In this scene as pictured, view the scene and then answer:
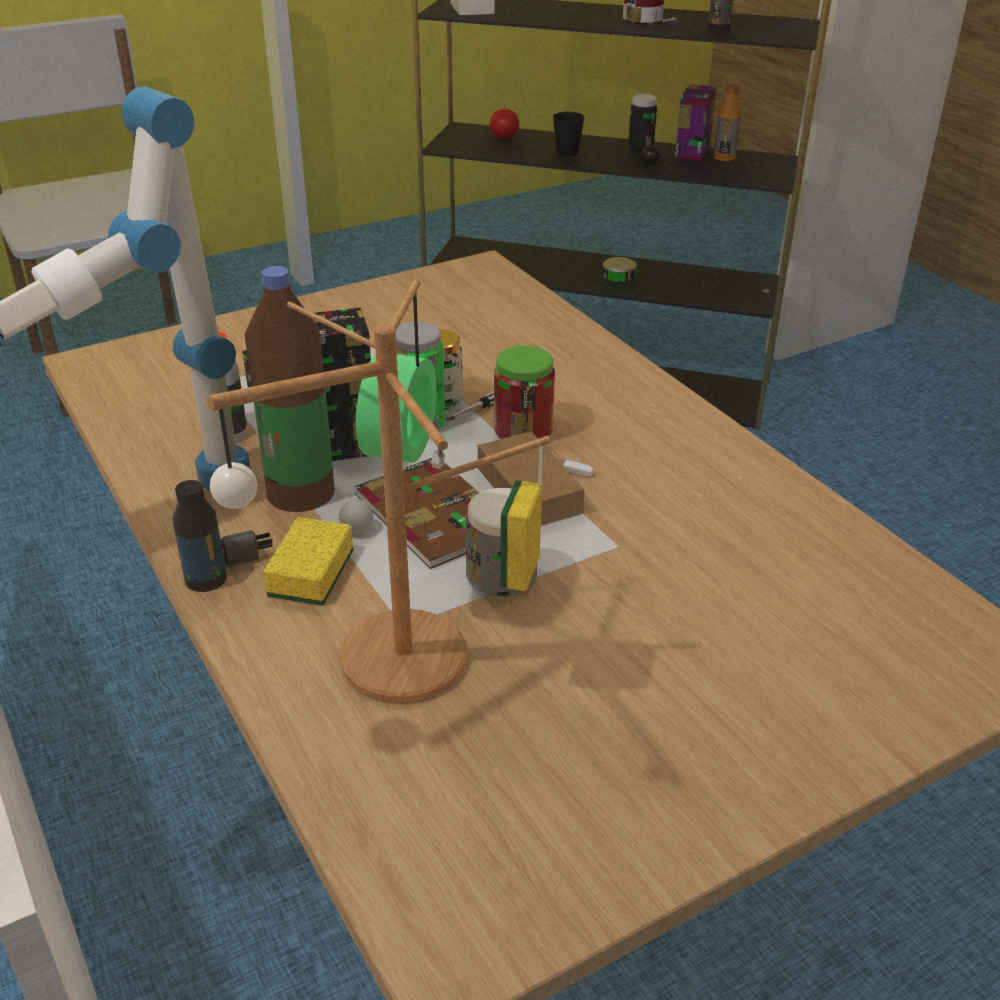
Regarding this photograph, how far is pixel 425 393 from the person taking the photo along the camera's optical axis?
1.201 meters

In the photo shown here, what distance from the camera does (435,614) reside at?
129.5 cm

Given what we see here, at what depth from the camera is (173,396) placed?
1.704 meters

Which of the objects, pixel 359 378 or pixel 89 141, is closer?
pixel 359 378

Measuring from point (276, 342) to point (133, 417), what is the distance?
0.422m

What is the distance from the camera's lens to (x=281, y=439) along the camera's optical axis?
1409 mm

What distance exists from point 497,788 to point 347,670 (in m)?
0.216

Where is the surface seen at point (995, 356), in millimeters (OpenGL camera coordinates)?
(1394, 404, -3251)

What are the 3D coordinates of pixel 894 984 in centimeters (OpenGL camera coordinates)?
(58.1, -71.3, -170.1)

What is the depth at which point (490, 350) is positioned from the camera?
1823mm

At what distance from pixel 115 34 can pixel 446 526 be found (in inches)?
83.10

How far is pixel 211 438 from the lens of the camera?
1.474m

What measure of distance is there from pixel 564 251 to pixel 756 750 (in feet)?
6.898

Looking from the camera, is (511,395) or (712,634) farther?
(511,395)

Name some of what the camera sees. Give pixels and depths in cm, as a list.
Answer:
- plug [577,468]: 153.7 cm

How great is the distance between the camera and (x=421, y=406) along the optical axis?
120.7 centimetres

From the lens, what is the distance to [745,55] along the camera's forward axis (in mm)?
4176
